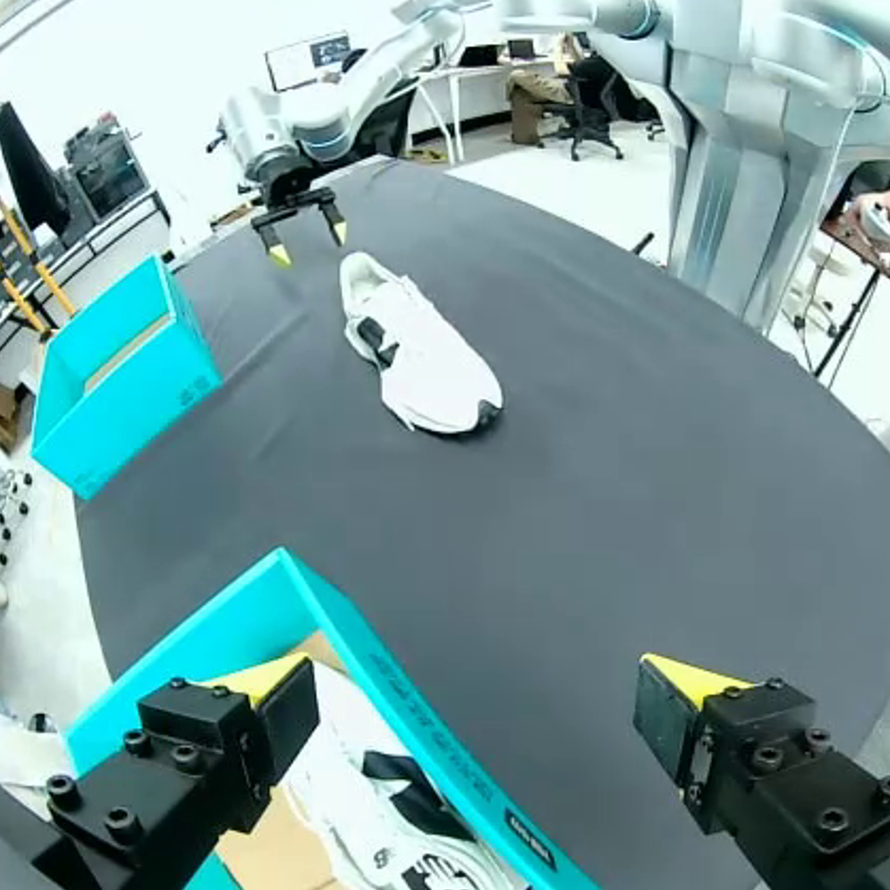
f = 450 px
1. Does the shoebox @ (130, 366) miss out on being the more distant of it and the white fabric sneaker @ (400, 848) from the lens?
no
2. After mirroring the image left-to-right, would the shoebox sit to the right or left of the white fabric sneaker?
right
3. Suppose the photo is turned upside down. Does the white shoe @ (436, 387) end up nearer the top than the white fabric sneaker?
no
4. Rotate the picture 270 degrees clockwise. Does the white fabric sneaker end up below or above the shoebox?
above
